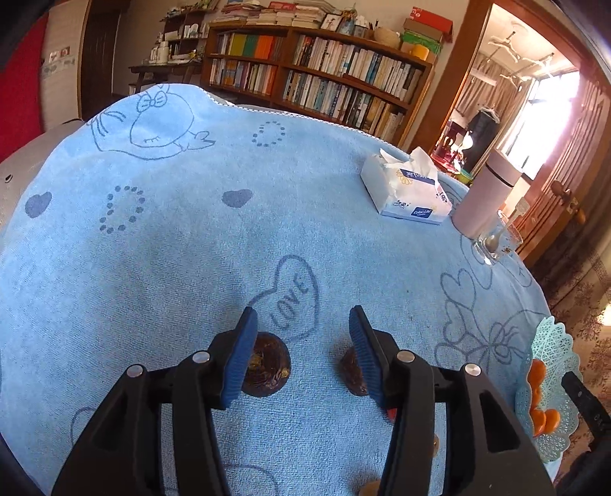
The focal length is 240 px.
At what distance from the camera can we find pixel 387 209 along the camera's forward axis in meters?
0.29

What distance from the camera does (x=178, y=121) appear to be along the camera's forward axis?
26.9 cm

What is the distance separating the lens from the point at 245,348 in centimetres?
9.3

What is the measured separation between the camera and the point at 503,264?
325 mm

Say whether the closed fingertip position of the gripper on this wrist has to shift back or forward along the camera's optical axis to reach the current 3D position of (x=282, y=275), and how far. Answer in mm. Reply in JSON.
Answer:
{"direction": "forward", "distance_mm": 66}

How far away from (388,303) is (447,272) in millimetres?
116

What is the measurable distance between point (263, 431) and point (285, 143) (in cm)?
36.0

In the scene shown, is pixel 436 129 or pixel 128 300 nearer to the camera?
pixel 128 300

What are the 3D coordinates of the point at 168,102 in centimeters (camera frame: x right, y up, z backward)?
(-18.8, 20.9, -23.9)

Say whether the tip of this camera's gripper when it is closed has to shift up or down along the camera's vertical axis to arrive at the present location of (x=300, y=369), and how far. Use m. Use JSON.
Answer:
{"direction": "down", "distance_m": 0.049}

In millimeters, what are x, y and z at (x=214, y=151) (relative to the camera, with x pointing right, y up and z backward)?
(-123, 139, -288)

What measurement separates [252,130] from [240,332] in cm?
33.7

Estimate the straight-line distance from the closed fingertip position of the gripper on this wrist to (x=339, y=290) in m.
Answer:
0.08

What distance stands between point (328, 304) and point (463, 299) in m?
0.18

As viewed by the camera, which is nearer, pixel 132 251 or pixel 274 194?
pixel 132 251

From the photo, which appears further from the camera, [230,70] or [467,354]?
[230,70]

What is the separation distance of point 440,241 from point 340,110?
45.81 inches

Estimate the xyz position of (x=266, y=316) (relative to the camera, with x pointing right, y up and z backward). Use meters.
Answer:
(-0.027, -0.049, -0.170)

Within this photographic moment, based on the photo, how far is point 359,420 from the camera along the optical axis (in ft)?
0.44

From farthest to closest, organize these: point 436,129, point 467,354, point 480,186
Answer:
point 436,129 > point 480,186 > point 467,354

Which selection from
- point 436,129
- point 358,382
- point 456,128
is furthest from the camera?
point 456,128

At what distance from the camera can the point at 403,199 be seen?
27.4 cm

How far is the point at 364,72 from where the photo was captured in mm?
951

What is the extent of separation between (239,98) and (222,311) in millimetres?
1775

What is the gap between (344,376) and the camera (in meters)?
0.14

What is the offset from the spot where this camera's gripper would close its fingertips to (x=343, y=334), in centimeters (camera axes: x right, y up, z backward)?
(3.2, -3.1, -4.7)

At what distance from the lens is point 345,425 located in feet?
0.43
